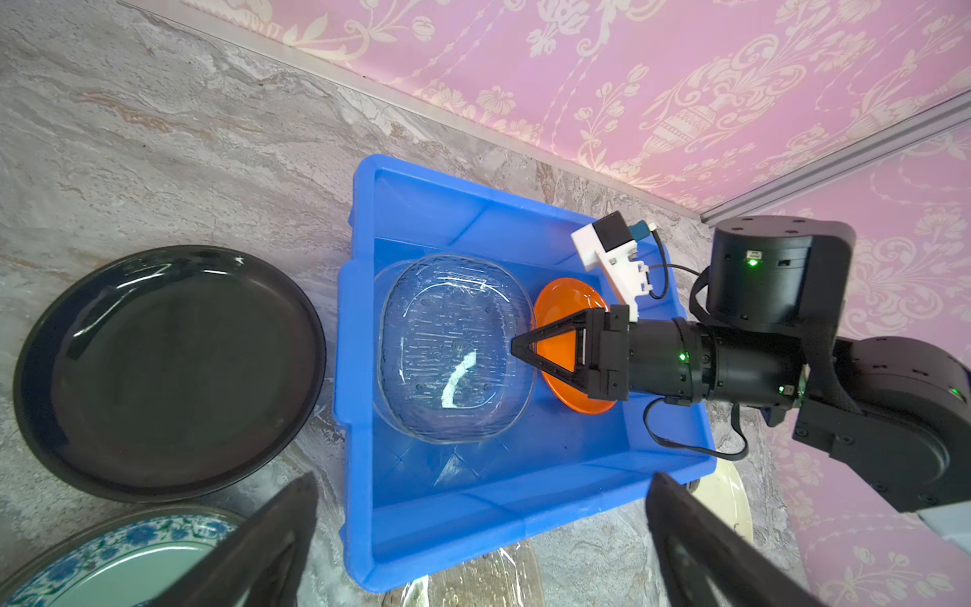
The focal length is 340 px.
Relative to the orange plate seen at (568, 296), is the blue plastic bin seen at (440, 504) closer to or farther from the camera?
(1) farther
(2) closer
2

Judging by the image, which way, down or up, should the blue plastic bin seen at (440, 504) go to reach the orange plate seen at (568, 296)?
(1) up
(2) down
1

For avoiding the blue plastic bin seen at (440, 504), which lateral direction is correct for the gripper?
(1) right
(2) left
1

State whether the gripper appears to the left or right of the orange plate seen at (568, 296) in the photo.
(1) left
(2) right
1

